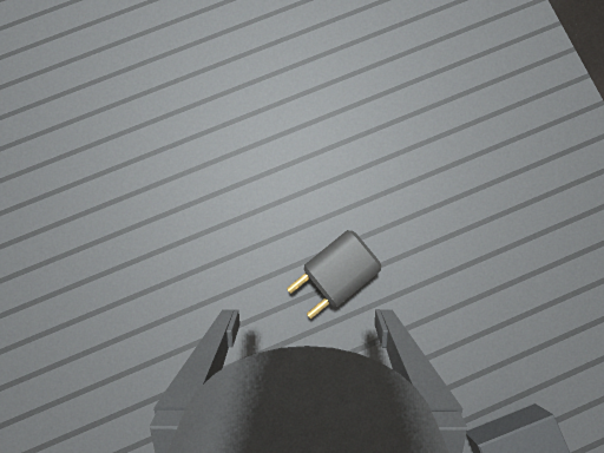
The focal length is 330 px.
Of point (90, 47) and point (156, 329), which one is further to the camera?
point (90, 47)

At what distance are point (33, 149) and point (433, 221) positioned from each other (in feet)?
0.879

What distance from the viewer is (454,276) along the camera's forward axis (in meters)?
0.212

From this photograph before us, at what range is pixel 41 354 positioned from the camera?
0.679 ft

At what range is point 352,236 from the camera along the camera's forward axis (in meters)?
0.195

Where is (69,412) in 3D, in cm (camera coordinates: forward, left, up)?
(20.3, 14.1, -11.3)

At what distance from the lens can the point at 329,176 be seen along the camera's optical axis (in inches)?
8.64

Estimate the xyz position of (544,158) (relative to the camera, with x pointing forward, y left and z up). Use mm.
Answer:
(220, -160, 45)

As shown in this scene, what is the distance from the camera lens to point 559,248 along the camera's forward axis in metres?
0.213

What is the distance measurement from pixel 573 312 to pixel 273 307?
0.617 ft

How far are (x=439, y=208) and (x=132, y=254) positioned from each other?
0.655 ft

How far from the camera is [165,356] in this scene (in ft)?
0.677

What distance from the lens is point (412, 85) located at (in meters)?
0.227

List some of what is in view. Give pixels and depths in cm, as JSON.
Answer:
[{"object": "plug", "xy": [339, 270], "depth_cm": 19.2}, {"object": "block", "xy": [519, 433], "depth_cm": 18.5}]

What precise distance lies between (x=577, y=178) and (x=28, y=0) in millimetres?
394

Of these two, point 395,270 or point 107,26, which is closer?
point 395,270

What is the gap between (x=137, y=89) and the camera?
0.744 feet
